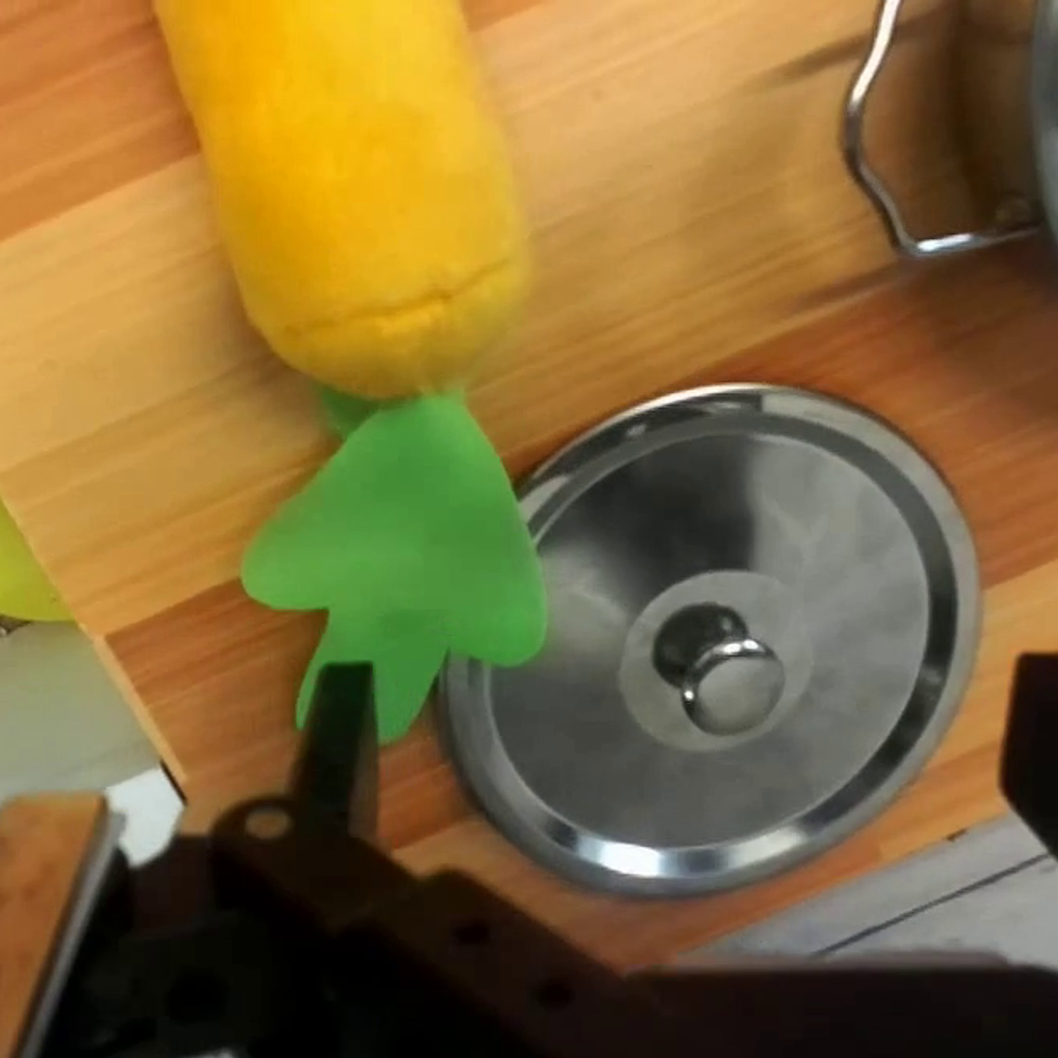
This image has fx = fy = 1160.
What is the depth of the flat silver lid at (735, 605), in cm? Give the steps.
True size ≈ 9.7 cm
Opposite edges: (613, 891), (826, 396)
Apparent size = √((826 − 613)² + (891 − 396)²) = 539 px
Distance from the camera = focal length × true size ÷ apparent size = 1160 × 9.7 ÷ 539 = 20.9 cm
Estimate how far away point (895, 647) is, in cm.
20.7
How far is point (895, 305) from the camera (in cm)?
19.5
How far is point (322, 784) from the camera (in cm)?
12.4
